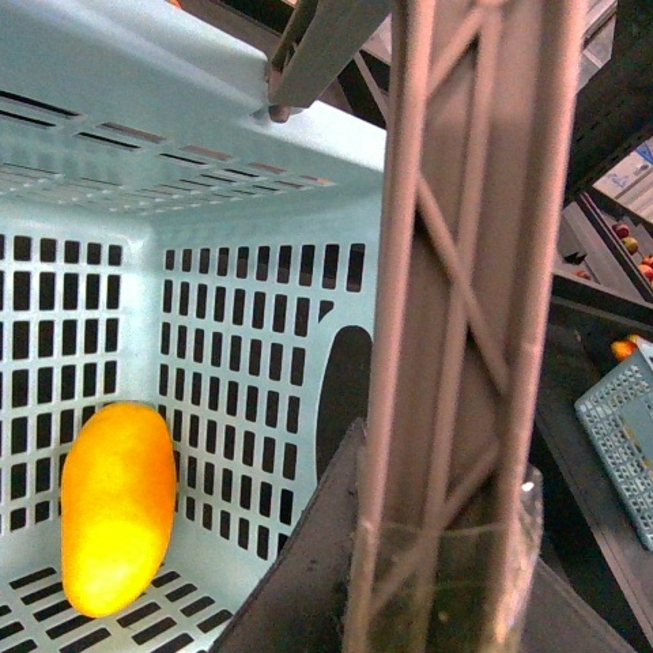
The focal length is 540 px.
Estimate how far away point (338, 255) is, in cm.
25.5
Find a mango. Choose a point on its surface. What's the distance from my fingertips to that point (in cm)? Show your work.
Where the fingertips would meet: pixel (389, 432), depth ≈ 10.2 cm
Mango: pixel (119, 506), depth ≈ 28.9 cm
Ahead = object depth − fingertip depth = 28.9 − 10.2 = 18.7 cm
Right of the fingertips ≈ -12.6 cm
Down from the fingertips ≈ 7.4 cm
Distance = √(ahead² + right² + down²) = √(18.7² + (-12.6)² + 7.4²) = 23.7 cm
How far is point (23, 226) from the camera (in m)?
0.282
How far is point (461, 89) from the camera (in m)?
0.063
